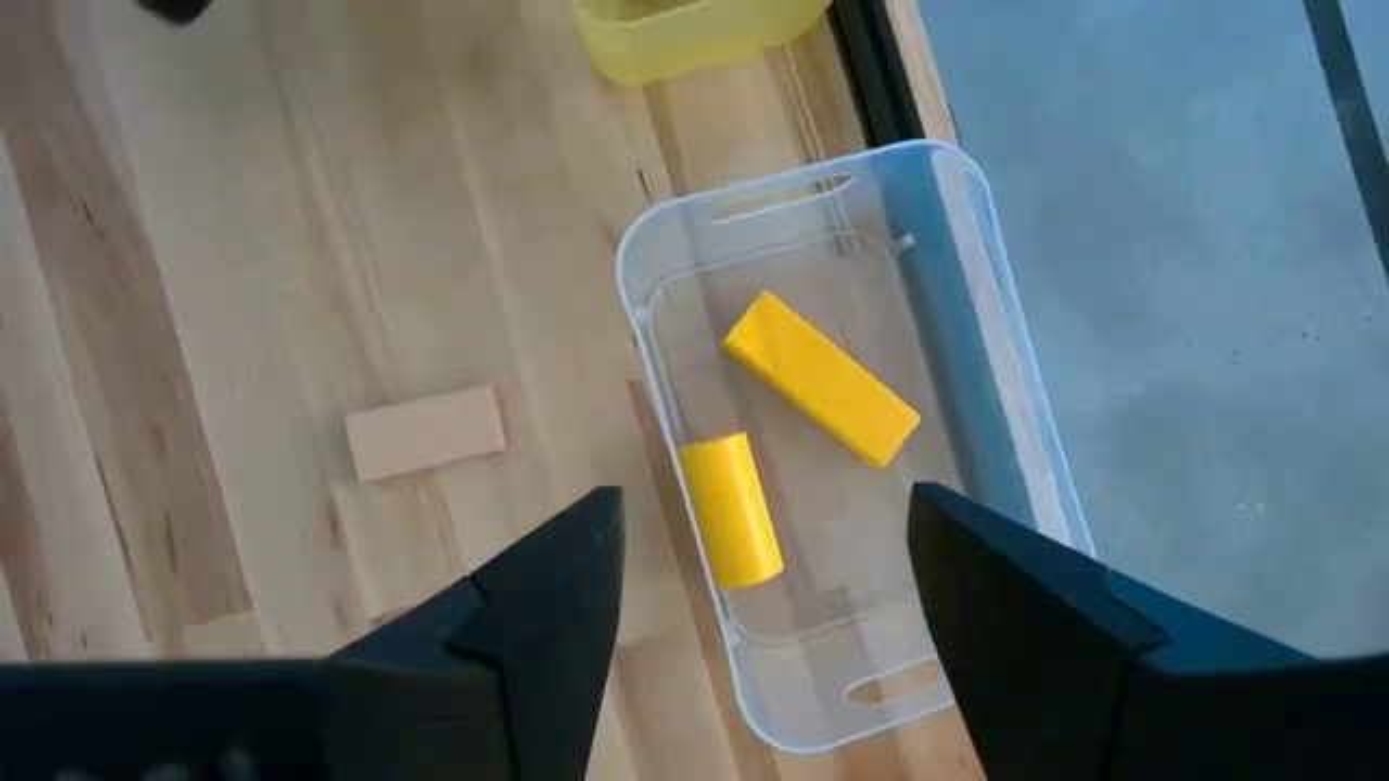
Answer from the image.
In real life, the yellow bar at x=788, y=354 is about 9.0 cm long.
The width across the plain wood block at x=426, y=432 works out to 2.9 cm.
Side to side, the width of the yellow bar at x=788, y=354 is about 3.0 cm.
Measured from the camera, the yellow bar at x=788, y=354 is 30.7 cm away.
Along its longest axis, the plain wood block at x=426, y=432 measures 6.1 cm.
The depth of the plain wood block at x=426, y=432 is 29.6 cm.
